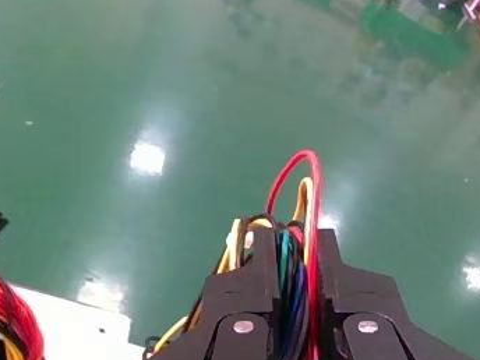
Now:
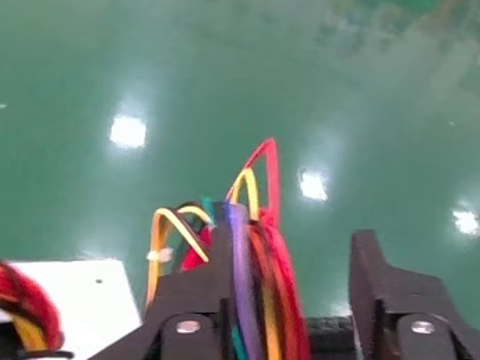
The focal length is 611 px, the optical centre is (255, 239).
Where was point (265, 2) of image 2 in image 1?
[294, 46]
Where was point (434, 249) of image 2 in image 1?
[441, 302]
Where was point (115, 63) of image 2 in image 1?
[142, 92]
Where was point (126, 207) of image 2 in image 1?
[138, 232]
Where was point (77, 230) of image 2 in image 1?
[87, 249]
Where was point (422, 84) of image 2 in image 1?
[440, 139]
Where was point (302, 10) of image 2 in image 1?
[328, 57]
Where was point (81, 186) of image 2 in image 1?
[97, 208]
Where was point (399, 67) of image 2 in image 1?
[420, 120]
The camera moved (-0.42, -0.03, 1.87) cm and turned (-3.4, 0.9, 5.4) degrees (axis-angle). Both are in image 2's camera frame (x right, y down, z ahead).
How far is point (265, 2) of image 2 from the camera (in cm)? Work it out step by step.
Same point in image 1: (294, 46)
Lens distortion: small
Corrected for the turn = (294, 46) rotated by (3.4, -0.9, -5.4) degrees = (265, 3)
Parallax in y = 3 − 2 = 1 px, too small to triangulate
Depth by eye ≈ 321.9 cm
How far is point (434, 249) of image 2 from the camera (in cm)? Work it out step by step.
Same point in image 1: (441, 302)
Lens distortion: small
Corrected for the turn = (441, 302) rotated by (3.4, -0.9, -5.4) degrees = (433, 248)
Parallax in x = 433 − 434 = -1 px, too small to triangulate
Depth by eye ≈ 220.8 cm
